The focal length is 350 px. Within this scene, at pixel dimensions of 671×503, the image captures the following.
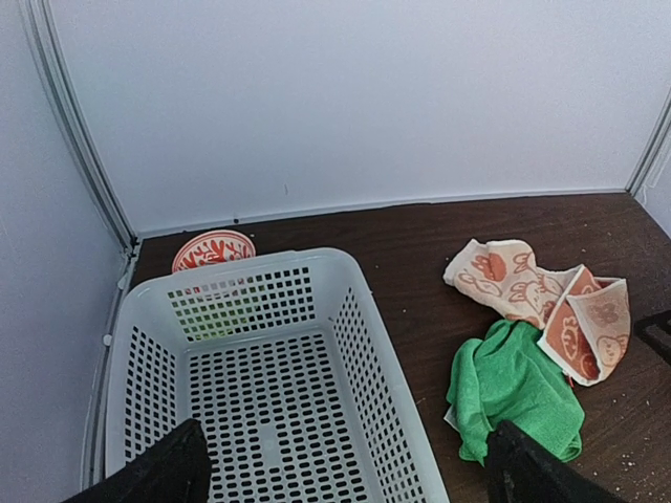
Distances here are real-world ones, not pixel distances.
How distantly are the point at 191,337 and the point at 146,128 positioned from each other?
31.9 cm

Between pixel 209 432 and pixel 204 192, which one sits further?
pixel 204 192

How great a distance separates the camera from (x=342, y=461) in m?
0.323

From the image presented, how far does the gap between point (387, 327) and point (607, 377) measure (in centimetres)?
32.7

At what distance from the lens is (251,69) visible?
42.6 centimetres

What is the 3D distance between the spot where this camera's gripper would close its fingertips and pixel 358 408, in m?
0.280

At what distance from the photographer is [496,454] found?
0.088 meters

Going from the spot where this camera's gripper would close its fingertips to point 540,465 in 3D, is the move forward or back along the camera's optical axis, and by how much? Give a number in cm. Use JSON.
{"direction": "back", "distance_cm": 2.9}

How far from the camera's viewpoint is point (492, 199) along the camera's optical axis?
63.4cm

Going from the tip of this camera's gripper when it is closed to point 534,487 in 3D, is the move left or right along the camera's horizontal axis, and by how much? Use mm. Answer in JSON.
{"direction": "right", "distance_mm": 45}

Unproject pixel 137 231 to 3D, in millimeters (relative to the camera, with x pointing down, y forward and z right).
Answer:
(-58, 581, -385)

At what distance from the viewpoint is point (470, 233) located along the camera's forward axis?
568 millimetres

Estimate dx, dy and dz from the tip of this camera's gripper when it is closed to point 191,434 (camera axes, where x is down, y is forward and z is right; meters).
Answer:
(-0.004, -0.007, -0.044)

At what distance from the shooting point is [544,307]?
1.457 feet

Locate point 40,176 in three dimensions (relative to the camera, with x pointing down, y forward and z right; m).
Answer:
(-0.113, 0.338, -0.402)

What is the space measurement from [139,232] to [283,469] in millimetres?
496

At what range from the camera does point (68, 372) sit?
35.7cm

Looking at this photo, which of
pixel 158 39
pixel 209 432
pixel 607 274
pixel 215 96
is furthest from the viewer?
pixel 607 274

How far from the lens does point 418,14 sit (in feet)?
1.316

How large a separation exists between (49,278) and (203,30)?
1.256 ft

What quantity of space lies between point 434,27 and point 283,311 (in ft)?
1.456

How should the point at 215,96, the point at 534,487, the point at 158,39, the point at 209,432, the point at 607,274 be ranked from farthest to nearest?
1. the point at 607,274
2. the point at 215,96
3. the point at 158,39
4. the point at 209,432
5. the point at 534,487

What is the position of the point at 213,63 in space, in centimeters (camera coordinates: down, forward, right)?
(-27.1, 40.7, -17.9)

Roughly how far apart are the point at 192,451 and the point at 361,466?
28.8 cm

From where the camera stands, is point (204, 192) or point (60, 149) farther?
point (204, 192)

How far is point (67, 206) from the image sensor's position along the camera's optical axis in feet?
1.330
